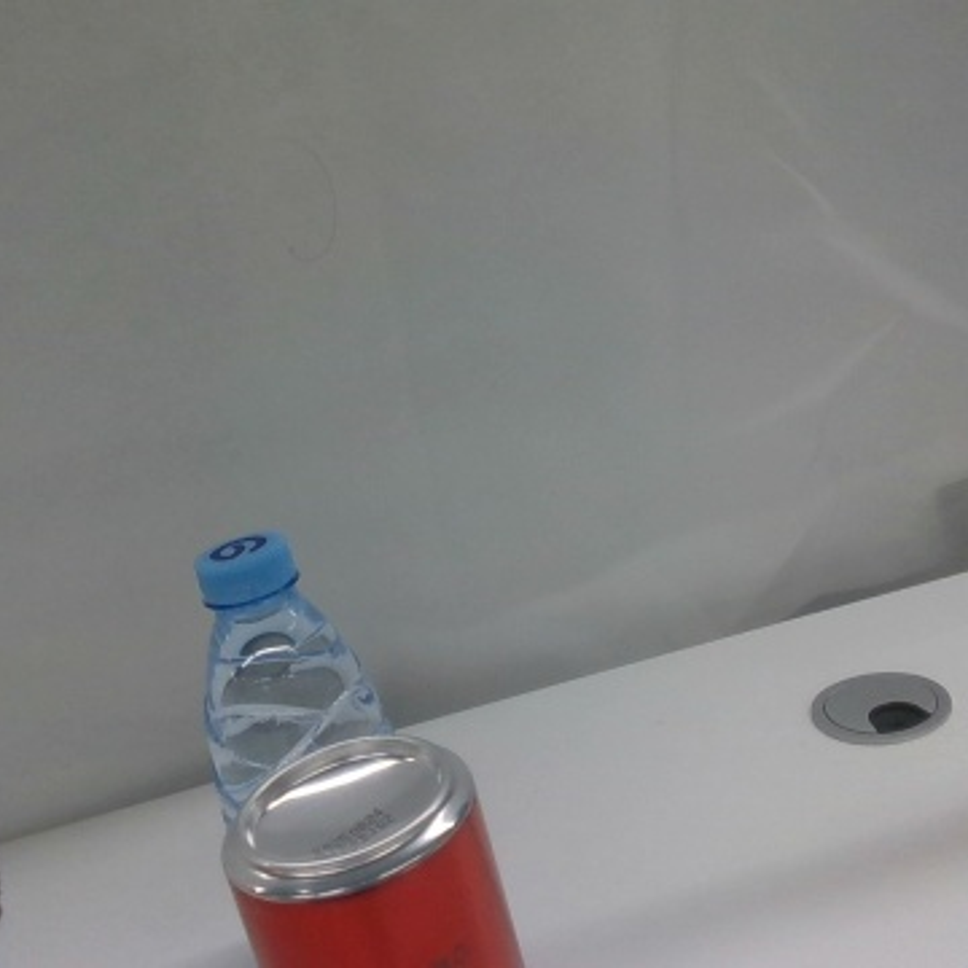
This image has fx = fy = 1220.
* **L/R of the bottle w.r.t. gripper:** Left
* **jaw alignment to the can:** Left: 3 centimetres, down: 11 centimetres
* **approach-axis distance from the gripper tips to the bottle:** 25 centimetres
